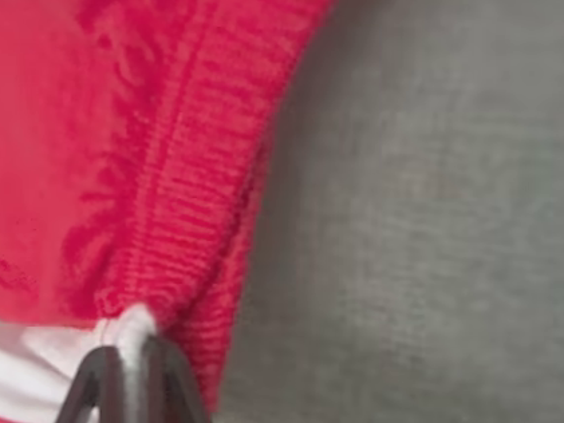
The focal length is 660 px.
Input: Does the gap between the lens and point <186, 233> exceed 20 centimeters? Answer in JSON.
Output: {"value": false}
Input: Point <556, 135> and the garment at <18, 39>: distance? Report lengths in centimetres. Answer in JSON.
Output: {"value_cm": 10.0}
Input: Camera-to-point <365, 7> range? Report lengths in centimetres. Answer in JSON.
Output: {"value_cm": 11.9}
